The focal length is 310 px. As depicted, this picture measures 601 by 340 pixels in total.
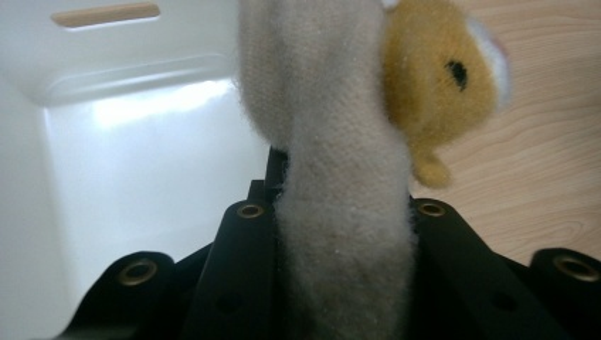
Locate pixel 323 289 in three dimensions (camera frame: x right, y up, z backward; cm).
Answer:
(0.5, -2.6, -6.8)

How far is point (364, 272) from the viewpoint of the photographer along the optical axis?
0.219 ft

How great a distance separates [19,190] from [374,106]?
316mm

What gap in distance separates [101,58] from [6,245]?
0.572 ft

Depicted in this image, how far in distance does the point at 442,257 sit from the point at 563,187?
37.7 cm

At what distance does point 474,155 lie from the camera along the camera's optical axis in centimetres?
32.5

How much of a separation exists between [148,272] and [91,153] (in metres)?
0.260

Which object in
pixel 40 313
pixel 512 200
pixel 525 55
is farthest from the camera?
pixel 525 55

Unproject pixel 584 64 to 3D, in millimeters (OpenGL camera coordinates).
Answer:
(332, 124, -358)

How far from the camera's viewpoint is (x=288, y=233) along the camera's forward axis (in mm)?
73

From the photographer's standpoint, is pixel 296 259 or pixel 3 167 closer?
pixel 296 259

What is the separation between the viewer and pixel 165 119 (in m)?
0.280

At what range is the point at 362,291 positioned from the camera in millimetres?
67

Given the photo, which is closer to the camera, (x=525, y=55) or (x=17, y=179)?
(x=17, y=179)

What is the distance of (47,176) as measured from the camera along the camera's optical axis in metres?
0.262

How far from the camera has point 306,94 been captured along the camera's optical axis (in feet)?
0.255

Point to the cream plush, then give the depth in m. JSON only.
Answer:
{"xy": [340, 162], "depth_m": 0.070}

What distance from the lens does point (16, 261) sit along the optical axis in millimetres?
251
